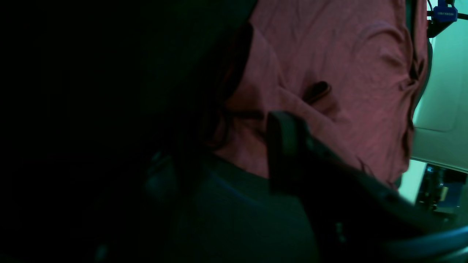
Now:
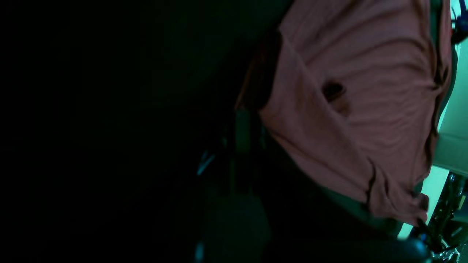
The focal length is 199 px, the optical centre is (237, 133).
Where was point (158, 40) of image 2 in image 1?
out of view
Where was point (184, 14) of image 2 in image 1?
out of view
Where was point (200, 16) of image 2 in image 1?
out of view
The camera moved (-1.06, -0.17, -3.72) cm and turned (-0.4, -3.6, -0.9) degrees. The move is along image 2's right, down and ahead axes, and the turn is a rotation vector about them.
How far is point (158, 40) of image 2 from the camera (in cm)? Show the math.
In image 1: out of view, so can't triangulate
Estimated depth ≈ 10.6 cm
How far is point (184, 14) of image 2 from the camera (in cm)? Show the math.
In image 1: out of view, so can't triangulate
Estimated depth ≈ 11.0 cm
